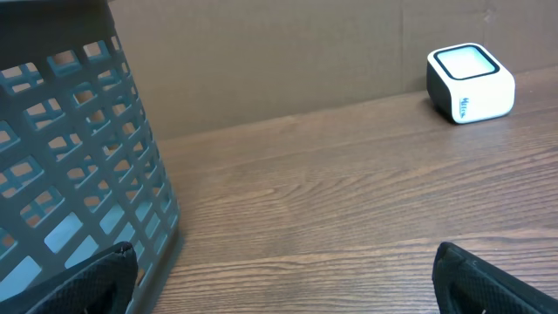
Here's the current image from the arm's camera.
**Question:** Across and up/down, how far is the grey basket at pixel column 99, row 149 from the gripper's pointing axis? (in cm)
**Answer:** 14.9 left and 2.3 down

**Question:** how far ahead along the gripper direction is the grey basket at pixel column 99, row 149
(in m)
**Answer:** 0.140

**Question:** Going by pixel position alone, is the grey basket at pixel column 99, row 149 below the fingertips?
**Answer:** no

